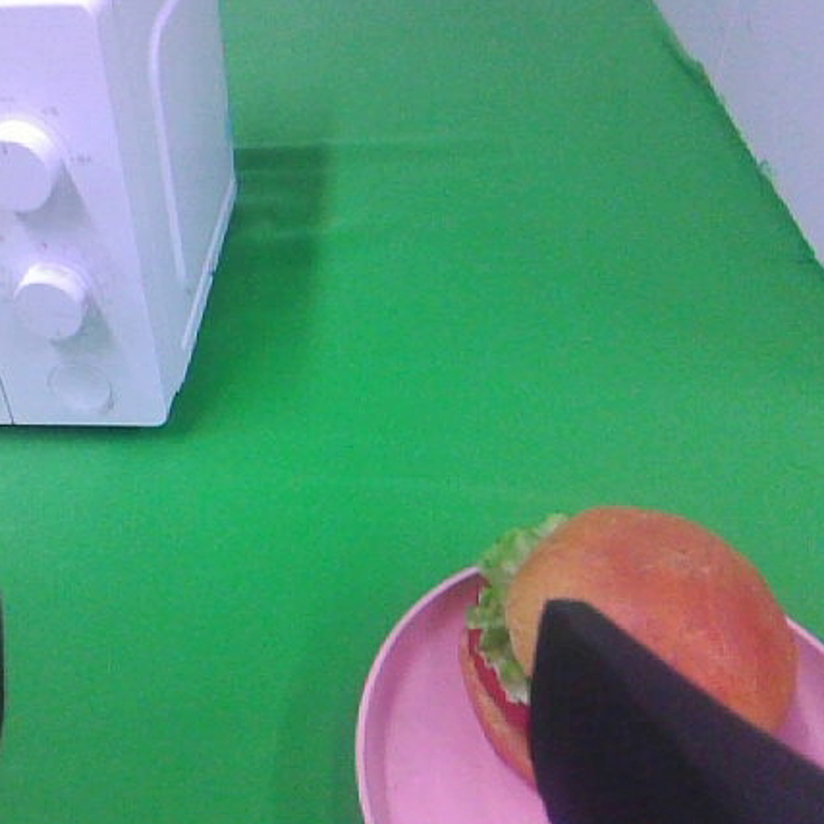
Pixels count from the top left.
- gap fingertips the burger at pixel <662, 599> (m): 0.240
- gap fingertips the pink plate at pixel <431, 794> (m): 0.291
